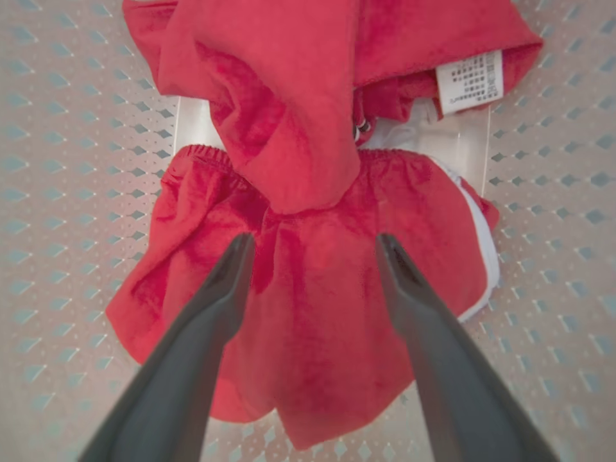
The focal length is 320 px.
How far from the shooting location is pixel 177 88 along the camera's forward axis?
0.165 m

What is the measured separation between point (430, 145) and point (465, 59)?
54 millimetres

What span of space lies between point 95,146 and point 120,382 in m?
0.126

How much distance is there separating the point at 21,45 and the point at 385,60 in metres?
0.151

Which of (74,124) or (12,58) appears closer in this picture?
(12,58)

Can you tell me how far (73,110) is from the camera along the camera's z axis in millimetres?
153

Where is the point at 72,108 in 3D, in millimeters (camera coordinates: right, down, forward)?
(-114, -59, 152)

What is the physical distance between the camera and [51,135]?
14.5cm

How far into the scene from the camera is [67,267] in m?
0.160

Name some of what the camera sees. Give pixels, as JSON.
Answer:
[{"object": "red shorts", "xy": [311, 301]}]

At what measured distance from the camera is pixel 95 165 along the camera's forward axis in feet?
0.551

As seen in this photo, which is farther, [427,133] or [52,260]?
[427,133]

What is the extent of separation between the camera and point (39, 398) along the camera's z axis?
0.140 meters

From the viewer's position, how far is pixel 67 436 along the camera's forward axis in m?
0.139

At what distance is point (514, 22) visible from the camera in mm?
114

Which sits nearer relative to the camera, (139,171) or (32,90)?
(32,90)

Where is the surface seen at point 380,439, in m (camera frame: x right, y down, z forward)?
(0.037, 0.106, 0.159)

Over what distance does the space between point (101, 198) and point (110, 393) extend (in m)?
0.102
